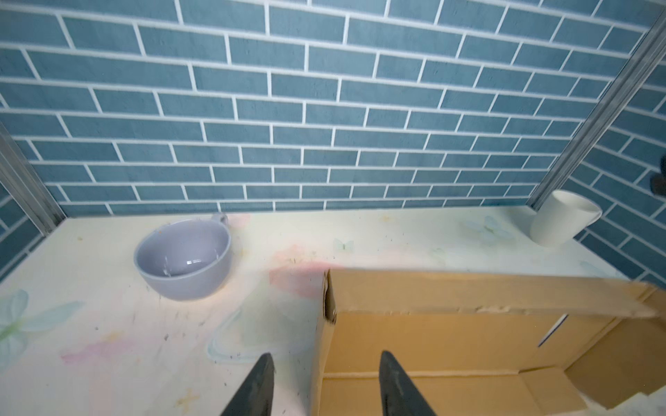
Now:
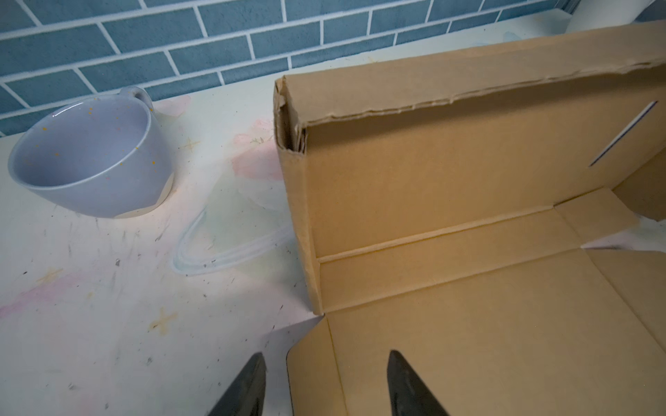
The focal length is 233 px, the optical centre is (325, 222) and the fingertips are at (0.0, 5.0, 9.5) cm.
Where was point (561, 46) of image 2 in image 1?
[480, 284]
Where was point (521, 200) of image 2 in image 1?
[488, 362]
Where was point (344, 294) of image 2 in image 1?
[337, 412]
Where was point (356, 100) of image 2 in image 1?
[362, 301]
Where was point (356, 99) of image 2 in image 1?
[362, 300]
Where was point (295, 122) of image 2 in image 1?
[333, 308]
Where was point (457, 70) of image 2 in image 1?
[418, 289]
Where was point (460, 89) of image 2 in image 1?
[416, 305]
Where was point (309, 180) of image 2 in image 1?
[334, 337]
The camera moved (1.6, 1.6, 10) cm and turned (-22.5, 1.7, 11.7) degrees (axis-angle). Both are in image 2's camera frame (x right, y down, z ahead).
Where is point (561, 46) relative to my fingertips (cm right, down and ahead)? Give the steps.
In image 1: (480, 284)
Lens distortion: small, but non-square pixels can throw off triangulation
Depth by eye ~ 11.0 cm
Right of the camera ~ 11.1 cm
Down from the camera ~ -7.7 cm
From the fingertips = (right, down, depth) - fingertips = (11.1, -7.7, 11.0) - (0.0, 5.0, 9.5) = (11.1, -12.7, 1.5) cm
Between the fingers? no
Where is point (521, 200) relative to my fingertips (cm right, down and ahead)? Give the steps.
In image 1: (488, 362)
Lens distortion: small
Corrected for the turn = (488, 362) rotated by (22.5, -1.7, -11.7) degrees = (474, 227)
Disparity in x = 474 - 521 = -47 px
Pixels from centre = 474 - 325 = 149 px
Depth = (focal length * move right - pixels from centre * move ahead) / disparity = (233 * 1.6 - 149 * 10) / (-47) = (372.8 - 1490) / (-47) = -1117.2 / (-47) = 23.8 cm
Right of the camera = (x - centre x) * depth / focal length = (521 - 325) * 23.8 / 233 = 20.0 cm
Down from the camera = (y - centre y) * depth / focal length = (200 - 222) * 23.8 / 233 = -2.2 cm
From the fingertips = (right, down, depth) - fingertips = (20.0, -2.2, 23.8) - (0.0, 5.0, 9.5) = (20.0, -7.2, 14.3) cm
Between the fingers? no
